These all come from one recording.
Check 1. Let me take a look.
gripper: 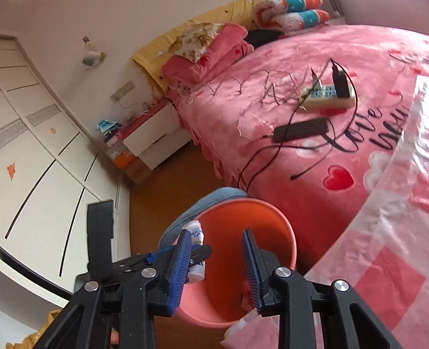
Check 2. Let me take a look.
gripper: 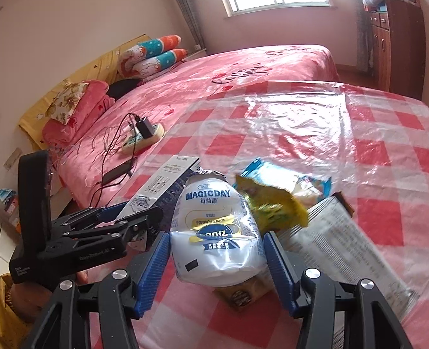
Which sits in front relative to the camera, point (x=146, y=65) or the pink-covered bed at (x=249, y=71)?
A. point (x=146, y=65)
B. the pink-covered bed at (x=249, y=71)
B
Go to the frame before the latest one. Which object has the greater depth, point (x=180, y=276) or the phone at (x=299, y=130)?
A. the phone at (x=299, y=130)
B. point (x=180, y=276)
A
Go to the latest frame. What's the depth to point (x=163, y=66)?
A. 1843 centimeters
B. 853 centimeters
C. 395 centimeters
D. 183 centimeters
D
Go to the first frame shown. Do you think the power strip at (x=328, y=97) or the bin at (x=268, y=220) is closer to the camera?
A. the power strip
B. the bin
B
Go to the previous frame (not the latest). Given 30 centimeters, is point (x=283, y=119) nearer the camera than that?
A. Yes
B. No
B
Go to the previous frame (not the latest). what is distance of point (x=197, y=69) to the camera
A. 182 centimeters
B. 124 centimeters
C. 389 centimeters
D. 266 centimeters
B
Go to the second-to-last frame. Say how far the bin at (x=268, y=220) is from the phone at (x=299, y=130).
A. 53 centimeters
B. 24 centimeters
B
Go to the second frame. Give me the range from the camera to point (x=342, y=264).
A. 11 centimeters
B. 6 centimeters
A
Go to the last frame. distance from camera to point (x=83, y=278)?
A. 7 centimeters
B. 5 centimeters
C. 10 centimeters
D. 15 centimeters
D
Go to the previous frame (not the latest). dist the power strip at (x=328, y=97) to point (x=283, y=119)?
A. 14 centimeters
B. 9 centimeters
A
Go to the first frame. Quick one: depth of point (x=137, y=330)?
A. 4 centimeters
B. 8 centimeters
A
